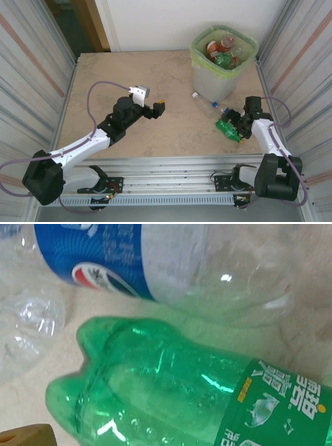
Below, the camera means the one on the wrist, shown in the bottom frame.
[INFO] finger alignment to the green bottle located at x=222, y=432 (meters; use signs: + is right and up): +0.002, +0.003
